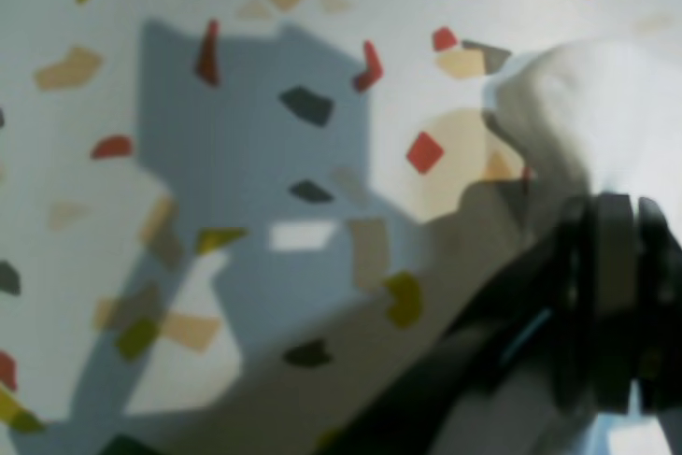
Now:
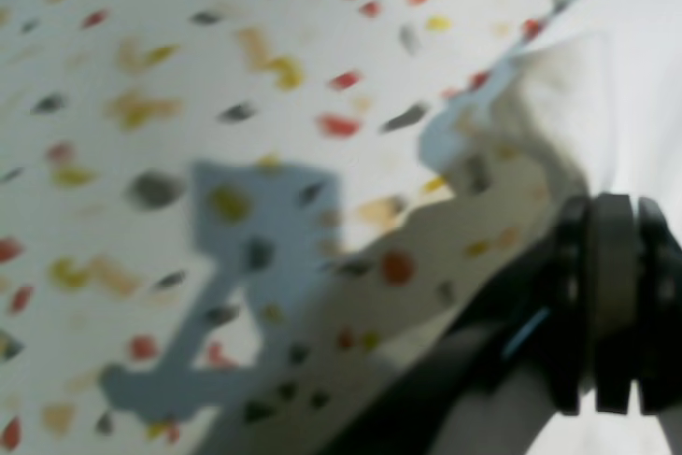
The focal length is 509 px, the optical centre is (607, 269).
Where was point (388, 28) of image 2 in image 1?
hidden
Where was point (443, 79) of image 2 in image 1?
hidden
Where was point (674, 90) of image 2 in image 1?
out of view
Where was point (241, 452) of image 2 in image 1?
out of view
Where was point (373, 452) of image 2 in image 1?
on the gripper
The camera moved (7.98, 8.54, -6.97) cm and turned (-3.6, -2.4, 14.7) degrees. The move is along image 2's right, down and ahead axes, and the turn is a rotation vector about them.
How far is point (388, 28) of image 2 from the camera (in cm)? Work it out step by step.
Same point in image 1: hidden, so can't triangulate
Depth ≈ 19.8 cm
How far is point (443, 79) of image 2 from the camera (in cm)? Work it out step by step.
Same point in image 1: hidden, so can't triangulate
Depth ≈ 20.2 cm
